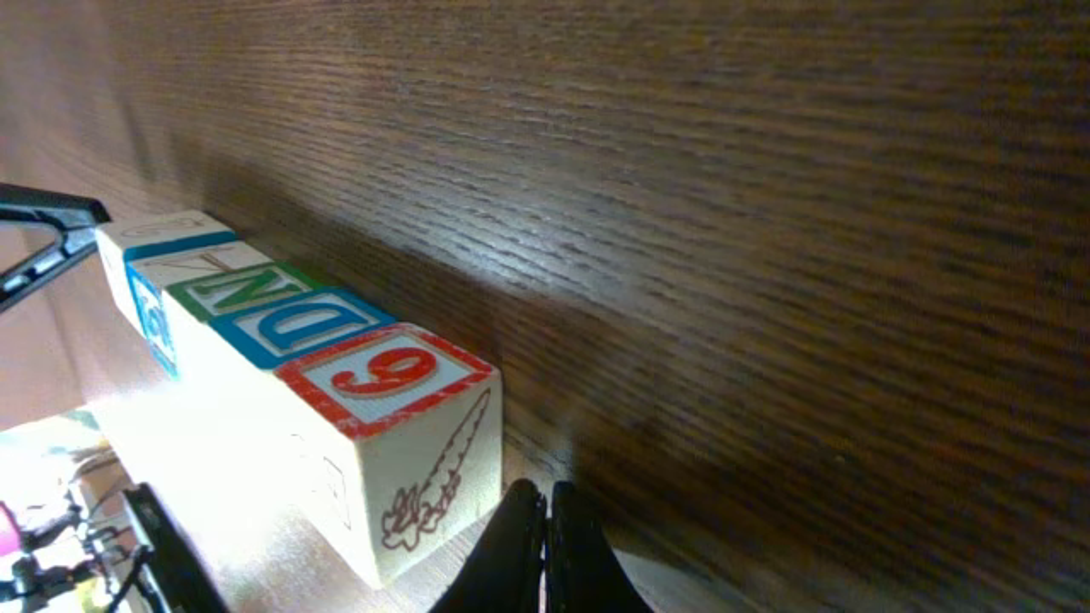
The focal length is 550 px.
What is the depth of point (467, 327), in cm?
10.4
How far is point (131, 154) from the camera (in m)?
0.23
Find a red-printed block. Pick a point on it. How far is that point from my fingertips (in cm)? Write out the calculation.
Where the fingertips would meet: at (539, 507), depth ≈ 9.5 cm
Red-printed block: at (395, 435), depth ≈ 8.3 cm
Forward = object depth − fingertip depth = 8.3 − 9.5 = -1.2 cm
Right of the fingertips ≈ -2.2 cm
Down from the fingertips ≈ -1.5 cm
Total distance = √(forward² + right² + down²) = √((-1.2)² + (-2.2)² + (-1.5)²) = 2.9 cm
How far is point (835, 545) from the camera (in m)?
0.07
